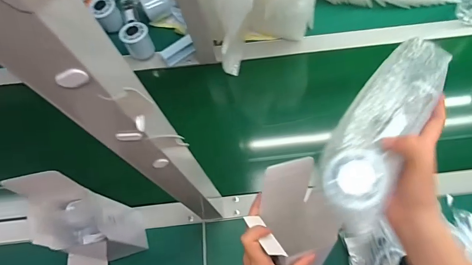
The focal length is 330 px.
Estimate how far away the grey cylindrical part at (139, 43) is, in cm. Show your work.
Endpoints: (129, 22), (143, 60)
Real span ≈ 8.8 cm
Span in the image = √((143 − 129)² + (60 − 22)²) = 40 px
Distance = focal length × real span / span in the image = 330 × 8.8 / 40 = 72.6 cm
